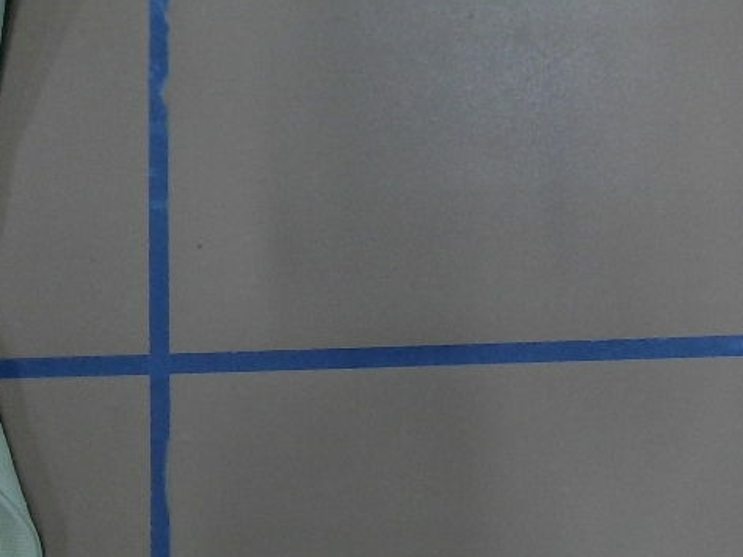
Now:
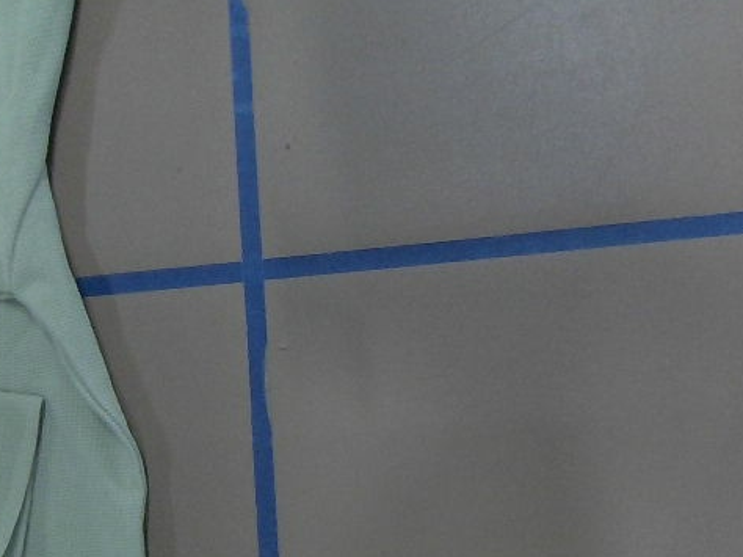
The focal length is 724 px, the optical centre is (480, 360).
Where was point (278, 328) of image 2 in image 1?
[181, 422]
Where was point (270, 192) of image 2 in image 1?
[180, 289]
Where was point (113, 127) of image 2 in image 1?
[28, 214]
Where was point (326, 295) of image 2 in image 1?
[230, 393]
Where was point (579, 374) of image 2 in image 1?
[466, 481]
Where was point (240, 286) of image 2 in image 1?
[146, 378]
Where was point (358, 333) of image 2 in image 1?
[258, 431]
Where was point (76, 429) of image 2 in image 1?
out of view
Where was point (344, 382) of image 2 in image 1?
[242, 477]
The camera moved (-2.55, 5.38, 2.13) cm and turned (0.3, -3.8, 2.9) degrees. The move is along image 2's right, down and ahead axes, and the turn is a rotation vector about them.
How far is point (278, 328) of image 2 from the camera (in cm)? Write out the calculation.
Same point in image 1: (181, 422)
Lens distortion: small
Corrected for the turn = (181, 422) rotated by (-0.3, 3.8, -2.9) degrees = (239, 438)
Shift in y = 438 - 328 = 110 px
Pixels from centre = 438 - 360 = 78 px
Depth = (focal length × move down - pixels from centre × move ahead) / shift = (724 × 5.38 - 78 × 2.13) / 110 = (3895.12 - 166.14) / 110 = 3728.98 / 110 = 33.9 cm
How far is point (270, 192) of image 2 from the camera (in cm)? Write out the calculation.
Same point in image 1: (180, 289)
Lens distortion: small
Corrected for the turn = (180, 289) rotated by (-0.3, 3.8, -2.9) degrees = (232, 308)
Shift in y = 308 - 192 = 116 px
Pixels from centre = 308 - 360 = -52 px
Depth = (focal length × move down - pixels from centre × move ahead) / shift = (724 × 5.38 - (-52) × 2.13) / 116 = (3895.12 - (-110.76)) / 116 = 4005.88 / 116 = 34.5 cm
